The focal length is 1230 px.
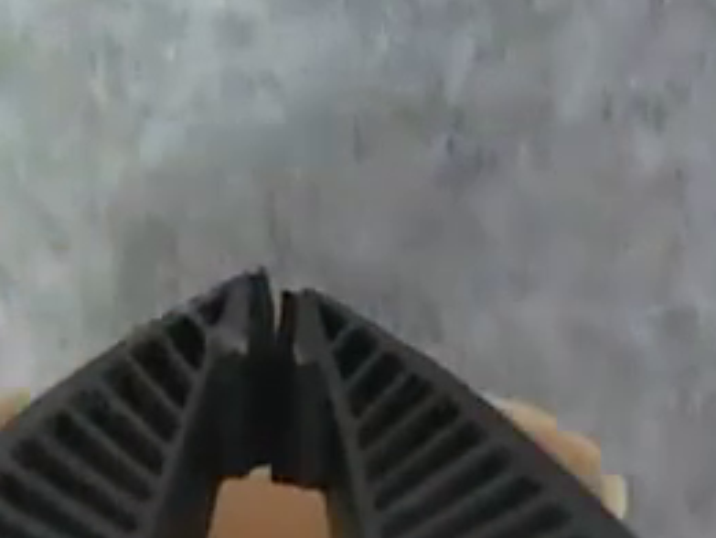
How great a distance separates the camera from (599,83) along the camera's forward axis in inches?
7.22

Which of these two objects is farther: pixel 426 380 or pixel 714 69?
pixel 714 69

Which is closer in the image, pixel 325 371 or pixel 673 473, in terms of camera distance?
pixel 325 371

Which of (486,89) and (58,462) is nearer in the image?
(58,462)

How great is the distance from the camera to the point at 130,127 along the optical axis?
0.18 metres

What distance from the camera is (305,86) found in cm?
18.3

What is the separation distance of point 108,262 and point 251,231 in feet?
0.07

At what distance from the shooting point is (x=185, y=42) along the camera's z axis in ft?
0.60

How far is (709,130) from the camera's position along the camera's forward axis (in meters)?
0.18

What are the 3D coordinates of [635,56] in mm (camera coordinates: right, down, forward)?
(42, -32, 184)

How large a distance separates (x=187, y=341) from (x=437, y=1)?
0.08m

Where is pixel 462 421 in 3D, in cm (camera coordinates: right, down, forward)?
(0.9, 1.3, 11.2)

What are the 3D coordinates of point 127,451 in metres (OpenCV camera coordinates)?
(-0.020, 0.016, 0.112)

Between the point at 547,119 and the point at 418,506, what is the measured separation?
93mm

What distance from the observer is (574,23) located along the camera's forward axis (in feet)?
0.60

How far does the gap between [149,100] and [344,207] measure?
3.3 centimetres

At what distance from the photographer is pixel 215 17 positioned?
18.4 cm

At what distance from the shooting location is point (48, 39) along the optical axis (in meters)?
0.18

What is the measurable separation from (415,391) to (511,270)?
0.07 metres

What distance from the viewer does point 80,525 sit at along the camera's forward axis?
0.327ft

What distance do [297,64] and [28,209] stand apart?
0.04 metres
